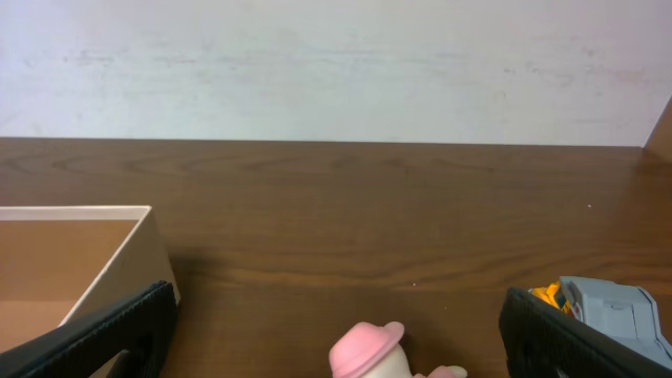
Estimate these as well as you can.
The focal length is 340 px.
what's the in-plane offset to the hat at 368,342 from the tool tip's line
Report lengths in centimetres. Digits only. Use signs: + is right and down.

(+2.2, +11.0)

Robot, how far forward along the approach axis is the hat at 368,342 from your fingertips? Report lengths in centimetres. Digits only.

8.5

